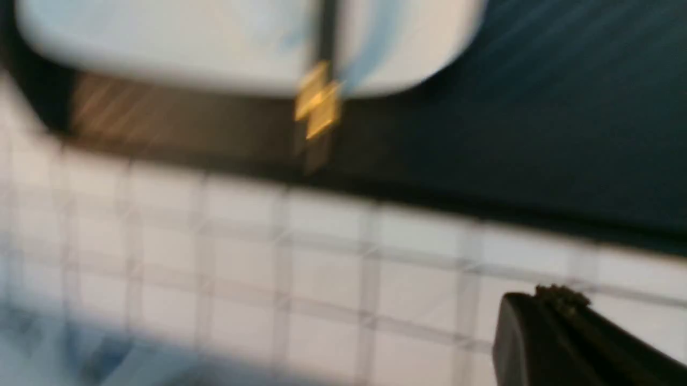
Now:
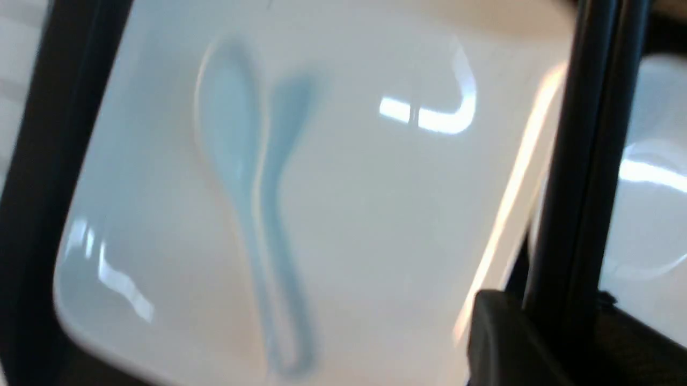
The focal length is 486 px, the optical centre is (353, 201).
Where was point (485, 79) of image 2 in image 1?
out of view
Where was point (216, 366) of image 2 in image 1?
[237, 76]
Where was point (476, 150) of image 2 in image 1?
out of view
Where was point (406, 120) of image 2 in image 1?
out of view
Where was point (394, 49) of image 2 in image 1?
out of view
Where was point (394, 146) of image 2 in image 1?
out of view
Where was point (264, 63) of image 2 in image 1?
out of view
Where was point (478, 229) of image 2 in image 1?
out of view
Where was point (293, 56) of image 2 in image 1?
out of view
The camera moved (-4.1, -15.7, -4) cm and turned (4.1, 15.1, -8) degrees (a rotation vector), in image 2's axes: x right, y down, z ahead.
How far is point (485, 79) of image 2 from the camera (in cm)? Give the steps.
Match in image 1: out of view, so can't triangulate
Depth by eye ≈ 26.3 cm
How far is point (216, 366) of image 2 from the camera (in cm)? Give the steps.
Match in image 1: (237, 76)
Lens distortion: small
Corrected for the turn = (237, 76) rotated by (-4.1, -15.1, 8) degrees = (112, 77)
Disparity in y = 77 - 366 = -289 px
Pixels from centre = 77 - 201 = -124 px
Depth = (focal length × move down - pixels from centre × move ahead) / disparity = (486 × (-15.7) - (-124) × (-4)) / (-289) = (-7630.2 - 496) / (-289) = -8126.2 / (-289) = 28.1 cm
